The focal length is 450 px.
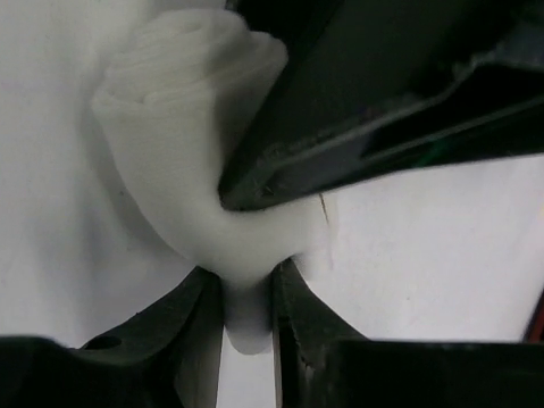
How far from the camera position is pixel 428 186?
190mm

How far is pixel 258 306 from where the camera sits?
0.440 feet

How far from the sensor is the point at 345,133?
0.222ft

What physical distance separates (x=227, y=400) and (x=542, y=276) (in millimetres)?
196

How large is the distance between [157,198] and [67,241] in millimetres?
39

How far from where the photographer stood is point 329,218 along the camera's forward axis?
0.172m

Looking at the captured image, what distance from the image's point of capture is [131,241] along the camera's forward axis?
142 mm

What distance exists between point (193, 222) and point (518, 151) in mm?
77

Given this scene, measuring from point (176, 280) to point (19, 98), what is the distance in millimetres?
75

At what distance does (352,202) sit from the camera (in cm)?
17.5

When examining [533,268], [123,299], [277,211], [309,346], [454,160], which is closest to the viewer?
[309,346]

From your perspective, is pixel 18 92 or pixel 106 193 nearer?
pixel 18 92

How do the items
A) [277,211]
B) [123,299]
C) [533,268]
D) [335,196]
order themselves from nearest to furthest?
1. [277,211]
2. [123,299]
3. [335,196]
4. [533,268]

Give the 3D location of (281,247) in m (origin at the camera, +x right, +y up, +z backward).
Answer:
(0.003, -0.012, -0.128)

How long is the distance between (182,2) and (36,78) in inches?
1.68

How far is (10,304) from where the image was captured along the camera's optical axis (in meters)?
0.133

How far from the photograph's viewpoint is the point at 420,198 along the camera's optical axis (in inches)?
7.50

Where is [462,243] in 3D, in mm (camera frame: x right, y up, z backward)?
(92, -19, -216)

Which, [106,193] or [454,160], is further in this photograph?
[106,193]

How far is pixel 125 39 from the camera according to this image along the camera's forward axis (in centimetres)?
11.7

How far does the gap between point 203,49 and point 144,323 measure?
0.208ft

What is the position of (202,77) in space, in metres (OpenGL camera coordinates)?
(-0.016, 0.029, -0.103)
